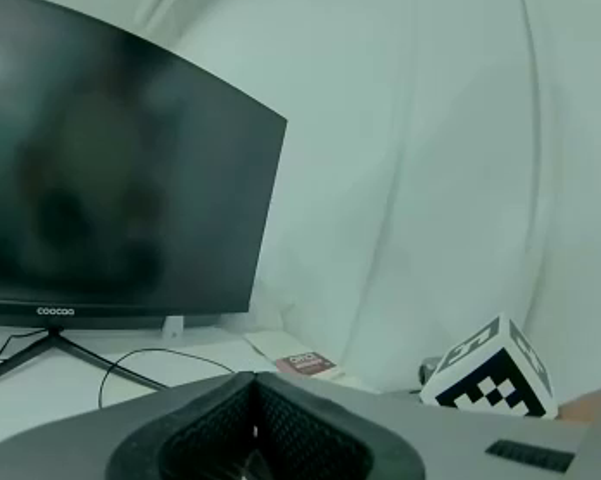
Out of pixel 328,142 and pixel 266,114, closest to the camera is pixel 266,114.
Pixel 235,68 and pixel 263,327 sit about 126.7 cm from each other.
The photo places pixel 303,308 at a depth of 68.3 cm.
The range from the camera to pixel 263,327 is 62.1 cm.
The distance from the camera to pixel 235,68 is 118.6 cm.
The distance from pixel 303,308 to pixel 266,114 is 47.9 cm.
